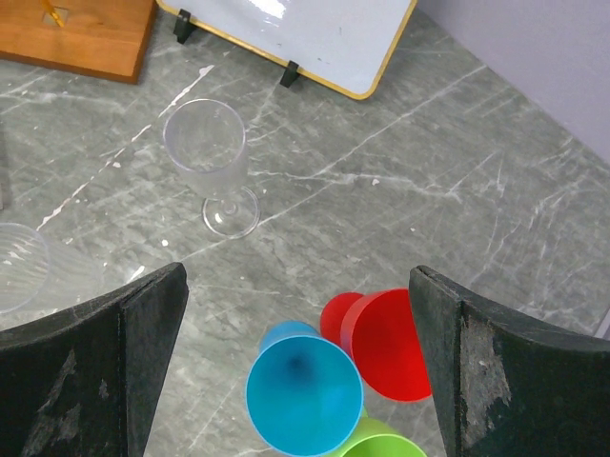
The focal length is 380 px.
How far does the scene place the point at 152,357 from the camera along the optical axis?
0.114 meters

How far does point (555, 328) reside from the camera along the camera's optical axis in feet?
0.280

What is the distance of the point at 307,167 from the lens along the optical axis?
0.472 meters

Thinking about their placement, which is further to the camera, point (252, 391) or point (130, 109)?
point (130, 109)

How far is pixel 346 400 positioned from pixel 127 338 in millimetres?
233

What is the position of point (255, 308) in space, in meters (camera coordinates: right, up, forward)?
(-0.064, -0.095, 0.429)

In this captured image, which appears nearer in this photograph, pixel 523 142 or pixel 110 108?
pixel 110 108

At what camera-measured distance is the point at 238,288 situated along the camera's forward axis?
431 mm

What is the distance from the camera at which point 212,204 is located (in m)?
0.447

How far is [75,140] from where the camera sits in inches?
17.41

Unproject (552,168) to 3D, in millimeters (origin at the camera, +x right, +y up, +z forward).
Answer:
(334, 79, 516)

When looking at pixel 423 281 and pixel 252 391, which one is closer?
pixel 423 281

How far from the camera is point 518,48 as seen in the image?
19.27 inches

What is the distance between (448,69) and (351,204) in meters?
0.250

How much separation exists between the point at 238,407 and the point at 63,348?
0.378 m

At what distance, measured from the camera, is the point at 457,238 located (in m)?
0.477

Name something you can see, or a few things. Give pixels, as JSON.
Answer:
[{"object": "green glass", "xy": [381, 446]}, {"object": "clear wine glass", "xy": [212, 157]}, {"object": "blue glass", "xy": [302, 395]}, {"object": "red glass", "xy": [386, 343]}]

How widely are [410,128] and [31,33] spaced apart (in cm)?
47.9
